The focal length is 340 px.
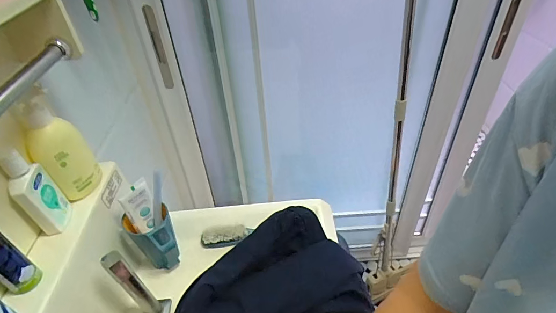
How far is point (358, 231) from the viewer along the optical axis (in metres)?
1.417

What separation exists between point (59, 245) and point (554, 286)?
1.902 feet

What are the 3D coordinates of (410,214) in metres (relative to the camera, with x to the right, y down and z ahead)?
(0.556, 0.244, 1.402)

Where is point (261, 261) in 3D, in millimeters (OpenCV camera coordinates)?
(-24, 160, 513)

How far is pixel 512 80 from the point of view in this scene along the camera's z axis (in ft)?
3.440

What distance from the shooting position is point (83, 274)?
0.533 metres

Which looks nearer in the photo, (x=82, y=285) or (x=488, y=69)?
(x=82, y=285)

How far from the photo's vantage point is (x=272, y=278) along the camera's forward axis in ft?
1.663

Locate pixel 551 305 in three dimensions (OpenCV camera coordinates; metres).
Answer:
(0.162, 0.088, 0.194)

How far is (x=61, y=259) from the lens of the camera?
50.9cm

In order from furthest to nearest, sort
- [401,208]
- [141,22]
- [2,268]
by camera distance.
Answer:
1. [401,208]
2. [141,22]
3. [2,268]

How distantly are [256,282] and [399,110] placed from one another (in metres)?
0.642

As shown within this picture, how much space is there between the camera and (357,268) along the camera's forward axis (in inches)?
22.82

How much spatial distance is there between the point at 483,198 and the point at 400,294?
0.400 ft

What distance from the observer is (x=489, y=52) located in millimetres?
995

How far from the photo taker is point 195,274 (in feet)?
1.988

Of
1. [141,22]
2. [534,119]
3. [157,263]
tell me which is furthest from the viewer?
[141,22]

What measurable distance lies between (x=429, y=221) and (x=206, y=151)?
0.966m

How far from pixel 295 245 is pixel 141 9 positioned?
25.36 inches

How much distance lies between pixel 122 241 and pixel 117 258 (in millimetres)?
146

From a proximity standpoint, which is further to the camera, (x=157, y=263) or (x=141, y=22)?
(x=141, y=22)

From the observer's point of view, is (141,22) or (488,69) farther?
(488,69)

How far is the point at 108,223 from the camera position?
564 millimetres
